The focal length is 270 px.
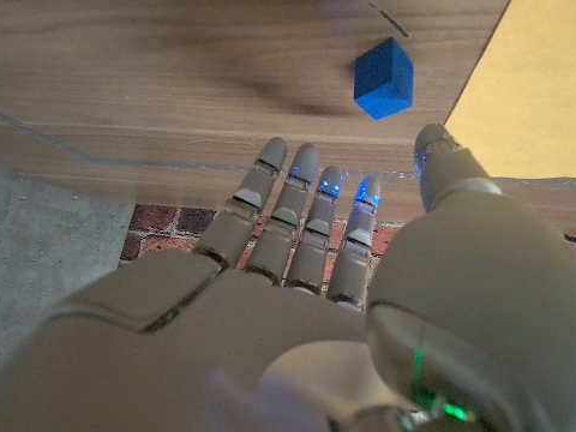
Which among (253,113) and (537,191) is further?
(537,191)

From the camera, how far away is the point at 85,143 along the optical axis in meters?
0.339

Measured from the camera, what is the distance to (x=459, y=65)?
0.463ft

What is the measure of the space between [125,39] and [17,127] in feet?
0.778

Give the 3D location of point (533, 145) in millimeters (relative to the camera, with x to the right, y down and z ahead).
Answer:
(206, -55, 199)

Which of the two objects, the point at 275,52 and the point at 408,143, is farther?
the point at 408,143

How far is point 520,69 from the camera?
134 millimetres

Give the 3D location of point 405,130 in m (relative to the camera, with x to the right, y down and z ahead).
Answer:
(0.097, -0.065, 0.210)

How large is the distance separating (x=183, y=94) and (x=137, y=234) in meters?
0.517

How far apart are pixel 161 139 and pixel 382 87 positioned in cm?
24.3

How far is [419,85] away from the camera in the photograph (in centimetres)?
16.1

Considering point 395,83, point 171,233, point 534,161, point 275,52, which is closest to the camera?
point 395,83

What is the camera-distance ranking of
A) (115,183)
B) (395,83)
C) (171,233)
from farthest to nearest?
(171,233)
(115,183)
(395,83)

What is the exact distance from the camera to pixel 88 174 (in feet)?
1.512

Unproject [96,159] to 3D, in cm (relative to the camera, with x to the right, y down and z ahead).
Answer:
(-24.1, -6.7, 38.3)

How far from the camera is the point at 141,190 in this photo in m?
0.521

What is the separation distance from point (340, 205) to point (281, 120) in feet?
0.817

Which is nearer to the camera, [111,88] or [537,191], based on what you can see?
[111,88]

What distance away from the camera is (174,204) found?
1.970 ft

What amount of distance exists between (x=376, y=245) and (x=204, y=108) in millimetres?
416

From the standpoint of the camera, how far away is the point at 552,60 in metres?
0.125

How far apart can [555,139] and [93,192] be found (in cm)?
71.3

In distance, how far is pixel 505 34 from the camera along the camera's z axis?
119 mm
